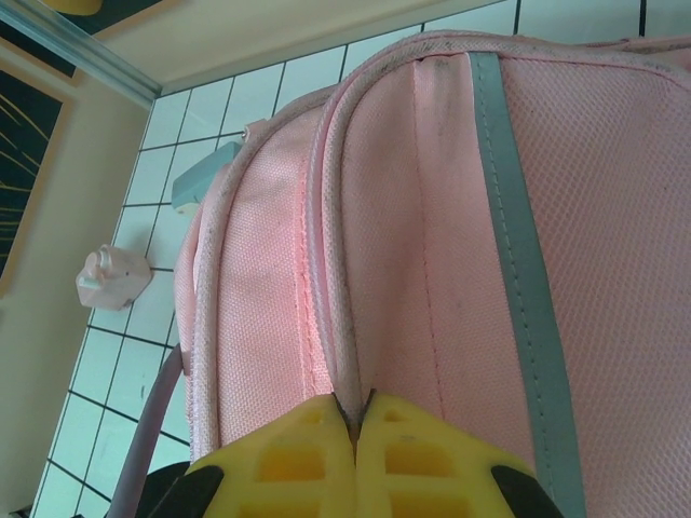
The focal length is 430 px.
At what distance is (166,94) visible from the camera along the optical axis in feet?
2.370

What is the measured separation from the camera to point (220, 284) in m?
0.120

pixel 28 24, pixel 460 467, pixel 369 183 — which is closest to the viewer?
pixel 460 467

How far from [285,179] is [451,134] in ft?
0.159

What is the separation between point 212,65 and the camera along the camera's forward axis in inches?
26.04

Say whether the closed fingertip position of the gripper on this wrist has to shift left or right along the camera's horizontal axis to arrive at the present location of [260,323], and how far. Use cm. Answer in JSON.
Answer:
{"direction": "left", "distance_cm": 2.5}

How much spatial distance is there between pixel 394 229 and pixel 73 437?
691mm

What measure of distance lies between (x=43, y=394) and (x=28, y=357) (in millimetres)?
63

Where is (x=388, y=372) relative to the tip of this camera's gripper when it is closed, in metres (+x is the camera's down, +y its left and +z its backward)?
(-0.008, -0.008, -0.012)

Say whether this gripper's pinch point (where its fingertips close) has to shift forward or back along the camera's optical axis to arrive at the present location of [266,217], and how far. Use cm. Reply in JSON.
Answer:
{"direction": "forward", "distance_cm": 2.7}

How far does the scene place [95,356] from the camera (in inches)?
24.84

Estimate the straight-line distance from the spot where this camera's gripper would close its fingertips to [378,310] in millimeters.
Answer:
26

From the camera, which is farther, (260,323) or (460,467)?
(260,323)

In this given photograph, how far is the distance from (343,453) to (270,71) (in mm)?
605

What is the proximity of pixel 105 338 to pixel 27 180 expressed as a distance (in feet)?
0.873

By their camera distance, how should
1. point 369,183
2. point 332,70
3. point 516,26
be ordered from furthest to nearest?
point 332,70
point 516,26
point 369,183

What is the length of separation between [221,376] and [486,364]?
7.0cm

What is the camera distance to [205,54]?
2.136ft

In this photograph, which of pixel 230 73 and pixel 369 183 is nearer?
pixel 369 183

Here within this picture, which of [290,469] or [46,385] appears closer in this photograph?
[290,469]

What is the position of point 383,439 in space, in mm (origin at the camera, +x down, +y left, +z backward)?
(29, -6, -70)

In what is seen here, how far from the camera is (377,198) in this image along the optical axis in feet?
0.355

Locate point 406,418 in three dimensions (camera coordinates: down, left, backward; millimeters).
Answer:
(28, -11, -78)

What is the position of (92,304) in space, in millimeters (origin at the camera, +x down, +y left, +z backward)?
(56, 342, -572)

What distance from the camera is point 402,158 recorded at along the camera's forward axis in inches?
4.56

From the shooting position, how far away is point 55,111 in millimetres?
665

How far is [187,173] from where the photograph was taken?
53.9 centimetres
